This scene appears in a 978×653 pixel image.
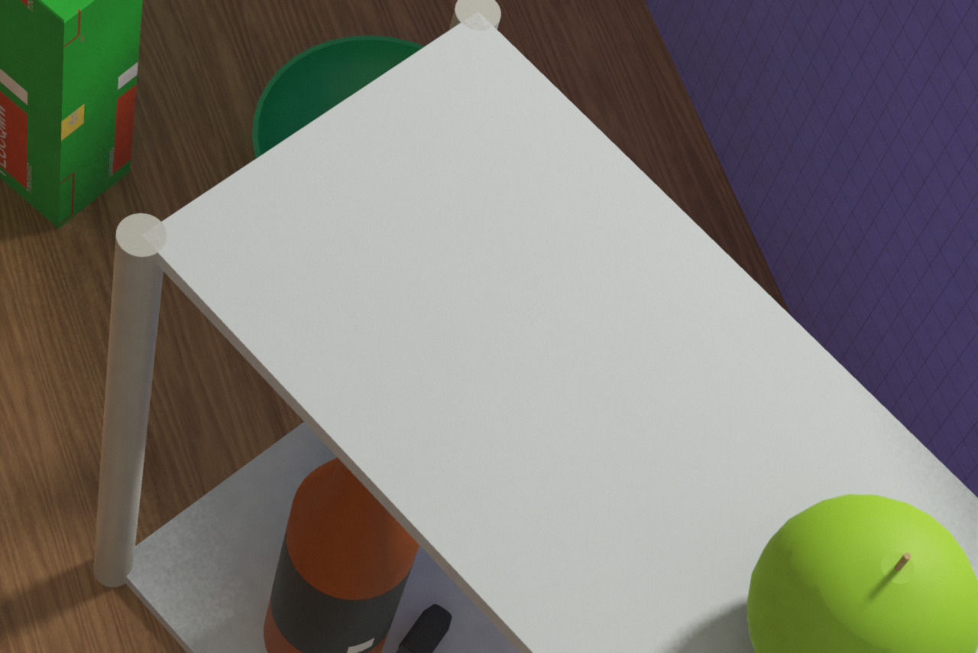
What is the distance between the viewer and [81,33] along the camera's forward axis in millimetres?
1130

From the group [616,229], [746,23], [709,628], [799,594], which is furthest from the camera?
[746,23]

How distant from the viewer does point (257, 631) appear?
1167 millimetres

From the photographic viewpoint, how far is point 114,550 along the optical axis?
1136 mm

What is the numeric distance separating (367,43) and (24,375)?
10.69 inches

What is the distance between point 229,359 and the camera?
4.094ft

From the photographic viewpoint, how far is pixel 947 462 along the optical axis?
1191mm

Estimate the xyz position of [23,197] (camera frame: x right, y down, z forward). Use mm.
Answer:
(-250, -69, 1273)

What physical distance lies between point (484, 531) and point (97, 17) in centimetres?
39.3

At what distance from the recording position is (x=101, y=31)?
3.762ft

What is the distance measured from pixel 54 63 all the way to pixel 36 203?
0.141 meters

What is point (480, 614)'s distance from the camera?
3.911 ft

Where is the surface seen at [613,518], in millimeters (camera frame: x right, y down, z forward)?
(46, 71, 879)

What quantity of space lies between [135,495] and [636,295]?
0.288 m

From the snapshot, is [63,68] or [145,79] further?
[145,79]

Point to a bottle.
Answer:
[337,569]

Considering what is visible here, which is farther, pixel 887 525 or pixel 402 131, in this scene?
pixel 402 131

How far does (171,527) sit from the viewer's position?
118.6cm
